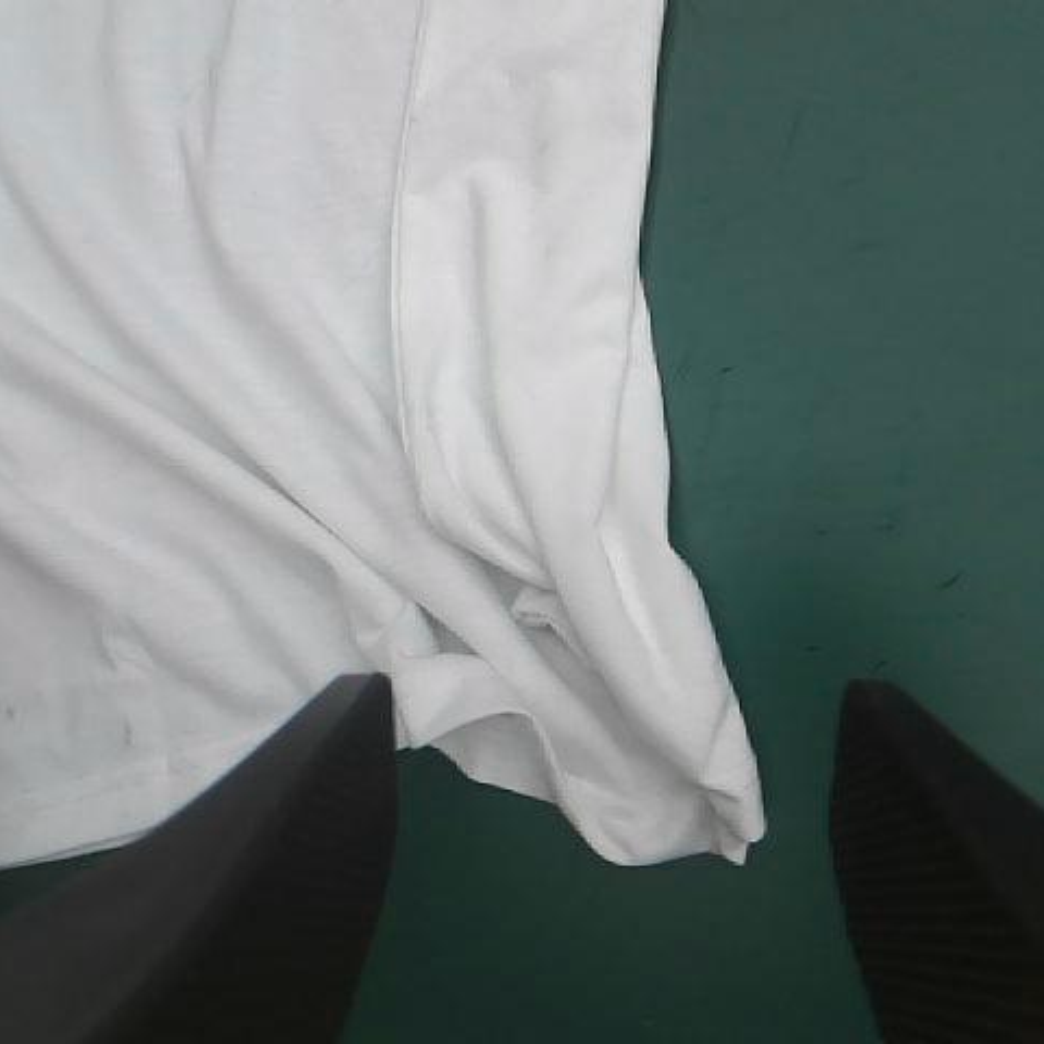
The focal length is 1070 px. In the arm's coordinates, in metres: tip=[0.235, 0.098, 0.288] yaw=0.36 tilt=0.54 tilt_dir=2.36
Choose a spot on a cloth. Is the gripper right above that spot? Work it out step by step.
Cloth: at (288, 403)
Spot straight below the gripper: (765, 666)
Offset right in the image ≈ -0.154 m
Offset up in the image ≈ 0.079 m
Image right, in the arm's axes = (cos(yaw), sin(yaw)) = (cos(0.36), sin(0.36)) = (0.936, 0.352)
Image up, in the arm's axes = (-sin(yaw), cos(yaw)) = (-0.352, 0.936)
Move = offset right · image right + offset up · image up = -0.154 · (0.936, 0.352) + 0.079 · (-0.352, 0.936) = (-0.172, 0.020) m
Target = tip + move = (0.235, 0.098) + (-0.172, 0.020) = (0.063, 0.118) m
Length of the move = √((-0.172)² + 0.020²) = 0.173 m
Lined up (within 0.02 m)? 0.173 ≥ 0.02, so no
